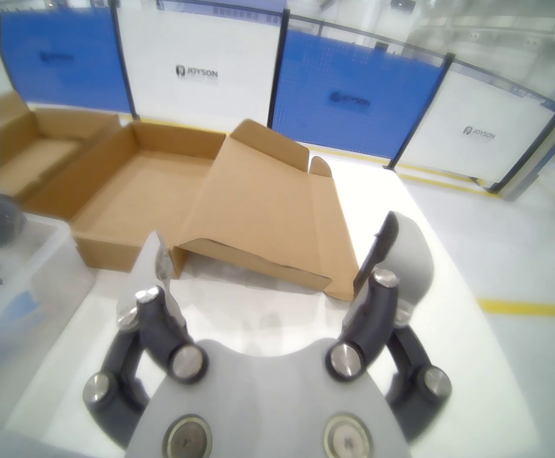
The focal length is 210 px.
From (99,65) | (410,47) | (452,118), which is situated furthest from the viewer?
(452,118)

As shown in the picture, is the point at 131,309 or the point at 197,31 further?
the point at 197,31

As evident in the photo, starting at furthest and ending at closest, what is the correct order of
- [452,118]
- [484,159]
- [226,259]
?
[484,159], [452,118], [226,259]

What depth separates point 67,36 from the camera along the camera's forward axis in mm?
1786

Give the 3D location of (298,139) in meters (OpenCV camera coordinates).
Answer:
(0.328, -0.926, 2.374)

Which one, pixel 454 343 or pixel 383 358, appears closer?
pixel 383 358

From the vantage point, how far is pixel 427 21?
63.79 inches

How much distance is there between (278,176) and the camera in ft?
1.431

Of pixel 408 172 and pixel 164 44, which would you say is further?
pixel 408 172

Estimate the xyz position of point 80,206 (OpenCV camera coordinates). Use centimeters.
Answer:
(-31.5, -2.3, 34.0)

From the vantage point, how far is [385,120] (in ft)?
7.080

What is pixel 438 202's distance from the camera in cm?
218.4

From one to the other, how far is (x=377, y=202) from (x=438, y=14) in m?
2.390

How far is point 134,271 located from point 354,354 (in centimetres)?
9.3

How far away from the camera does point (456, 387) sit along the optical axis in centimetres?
23.0

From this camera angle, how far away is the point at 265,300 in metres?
0.278

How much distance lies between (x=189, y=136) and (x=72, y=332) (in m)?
0.400

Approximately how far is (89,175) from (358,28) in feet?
7.689

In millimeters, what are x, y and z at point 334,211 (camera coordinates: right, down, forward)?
(133, -18, 426)

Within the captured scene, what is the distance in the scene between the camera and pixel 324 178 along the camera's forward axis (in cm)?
50.7

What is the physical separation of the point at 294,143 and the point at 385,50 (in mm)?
2113

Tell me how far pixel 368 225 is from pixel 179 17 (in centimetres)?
237.4

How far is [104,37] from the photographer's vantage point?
180.8 cm
